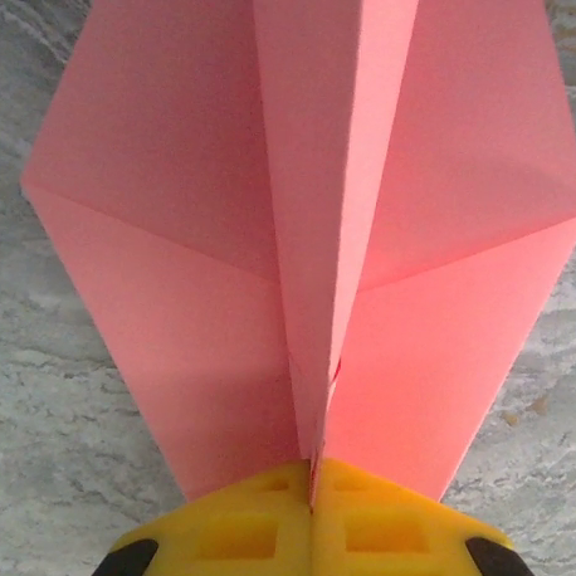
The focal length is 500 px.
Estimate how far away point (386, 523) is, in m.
0.07
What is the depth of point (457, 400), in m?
0.10
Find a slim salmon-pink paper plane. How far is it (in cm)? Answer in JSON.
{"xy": [391, 157], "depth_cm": 9.0}
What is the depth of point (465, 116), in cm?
9.1
